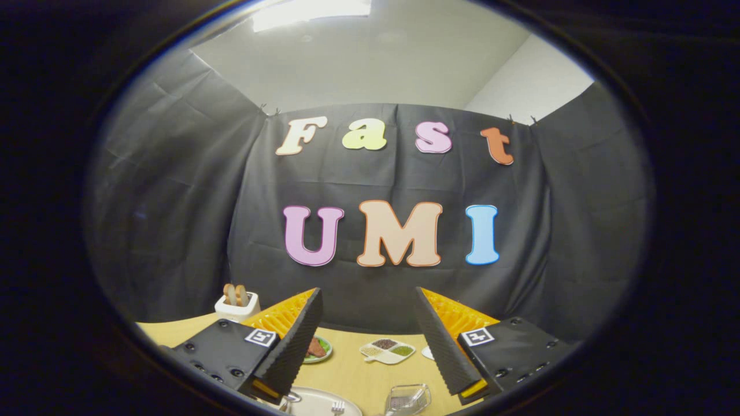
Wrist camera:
The range from the camera to the spot at pixel [258, 254] is 86.5 cm.
The depth of the spot at pixel [446, 82] is 182.6 cm.
The range from the camera to the spot at pixel [284, 118] is 116.1 cm.
The camera is separated from the spot at pixel [439, 292] by 74.7 cm.
